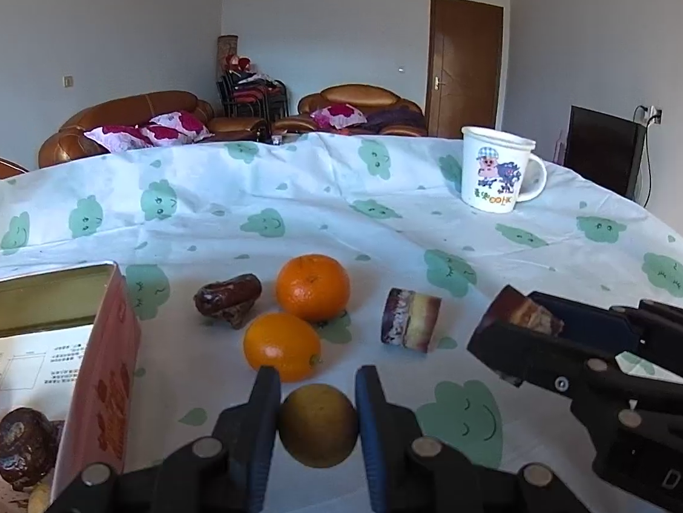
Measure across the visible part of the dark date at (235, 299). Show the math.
Real size ≈ 3.1 cm
Edge pixels: (208, 283), (251, 309)
Apparent size = √((251 − 208)² + (309 − 283)²) = 50 px
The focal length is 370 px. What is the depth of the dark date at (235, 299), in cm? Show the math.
Depth = focal length × real size ÷ apparent size = 370 × 3.1 ÷ 50 = 22.9 cm
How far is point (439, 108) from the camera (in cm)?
389.3
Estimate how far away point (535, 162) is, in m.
0.409
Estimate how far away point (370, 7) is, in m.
3.427
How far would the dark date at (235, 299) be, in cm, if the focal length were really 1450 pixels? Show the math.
Depth = focal length × real size ÷ apparent size = 1450 × 3.1 ÷ 50 = 89.9 cm
